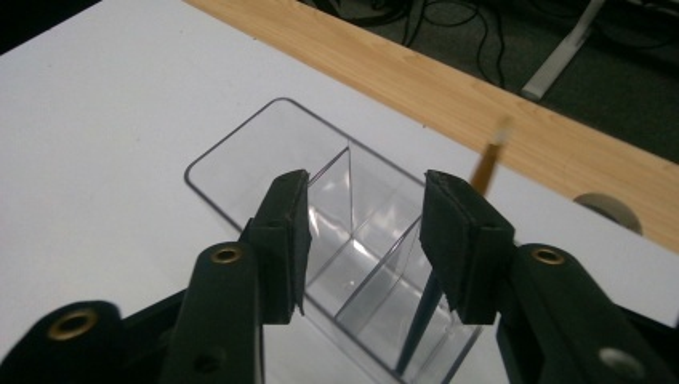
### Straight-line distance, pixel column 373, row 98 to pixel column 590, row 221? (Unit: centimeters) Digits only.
20.2

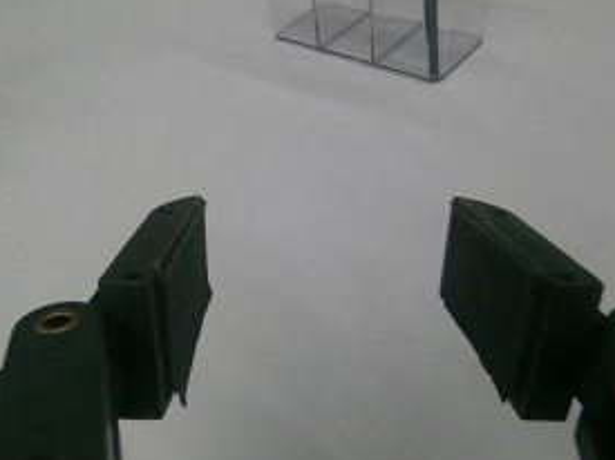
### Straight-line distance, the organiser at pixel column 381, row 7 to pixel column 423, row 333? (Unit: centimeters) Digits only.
17.8

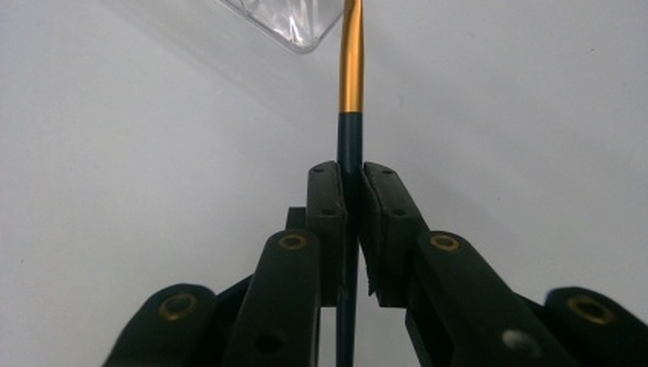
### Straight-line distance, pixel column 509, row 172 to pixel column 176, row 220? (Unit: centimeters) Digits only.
17.7

